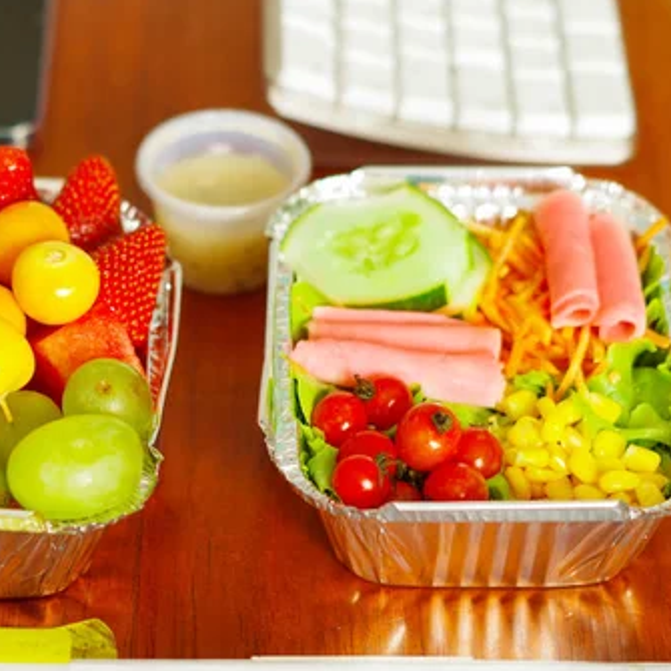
Question: From this vantage point, how far off is the cucumber slice @ (381, 251)? Reply in plain English.
Answer: That's 0.578 m.

Question: camera to the point at (247, 445) distance pls
Reply in plain English.
Answer: 0.572 m from the camera.

Question: what is distance of the plastic sauce cup @ (221, 227) to the camera
Reply in plain English.
Answer: 0.593 m.

Question: Does the point at (371, 1) lie farther from the camera than the aluminum foil container @ (497, 523)?
Answer: Yes

Question: Can you estimate how far the point at (247, 445) is from the cucumber slice @ (381, 251)? Reply in plain English.
Answer: The distance is about 0.067 m.

Question: What distance separates the plastic sauce cup @ (221, 227) from the aluminum foil container @ (497, 523)? Reply in plain English.
Answer: approx 0.134 m

Question: Find the distance between the point at (297, 435) and the camera. Reply in plain English.
Answer: Its depth is about 0.533 m.

